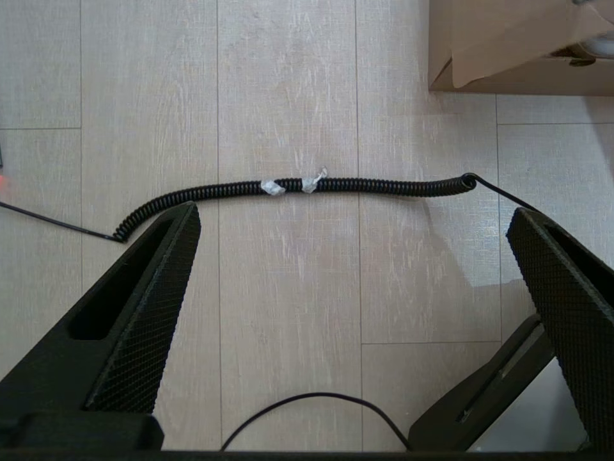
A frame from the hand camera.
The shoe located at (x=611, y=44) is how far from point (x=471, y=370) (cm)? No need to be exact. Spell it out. forty-nine centimetres
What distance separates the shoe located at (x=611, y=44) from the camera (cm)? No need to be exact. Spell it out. fifty-four centimetres
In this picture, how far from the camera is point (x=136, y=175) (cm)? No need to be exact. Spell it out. sixty-four centimetres
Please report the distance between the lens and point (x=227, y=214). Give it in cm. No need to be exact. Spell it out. sixty-three centimetres
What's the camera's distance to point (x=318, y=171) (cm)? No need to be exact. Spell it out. sixty-three centimetres
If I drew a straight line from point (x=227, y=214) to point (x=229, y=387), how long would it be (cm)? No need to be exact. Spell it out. twenty-six centimetres
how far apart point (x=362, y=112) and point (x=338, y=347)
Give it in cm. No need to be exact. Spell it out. thirty-six centimetres
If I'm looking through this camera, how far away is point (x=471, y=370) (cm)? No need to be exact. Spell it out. sixty-one centimetres
